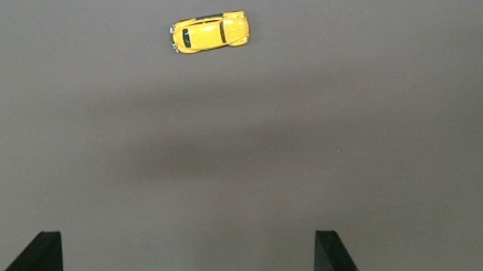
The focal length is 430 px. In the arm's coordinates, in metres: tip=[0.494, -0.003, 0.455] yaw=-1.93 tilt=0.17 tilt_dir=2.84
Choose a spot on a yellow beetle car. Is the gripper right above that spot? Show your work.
Yellow beetle car: at (207, 32)
Going straight down, the gripper lands at: (205, 41)
Gap right in the picture ≈ 0.002 m
Gap up in the picture ≈ 0.012 m
Picture right, in the arm's axes = (cos(yaw), sin(yaw)) = (cos(-1.93), sin(-1.93)) = (-0.352, -0.936)
Picture up, in the arm's axes = (-sin(yaw), cos(yaw)) = (0.936, -0.352)
Move = gap right * picture right + gap up * picture up = 0.002 * (-0.352, -0.936) + 0.012 * (0.936, -0.352) = (0.011, -0.006) m
New position = tip + move = (0.494, -0.003) + (0.011, -0.006) = (0.505, -0.009) m
Length of the move = sqrt(0.011^2 + (-0.006)^2) = 0.013 m
Lined up (within 0.02 m)? 0.013 < 0.02, so yes
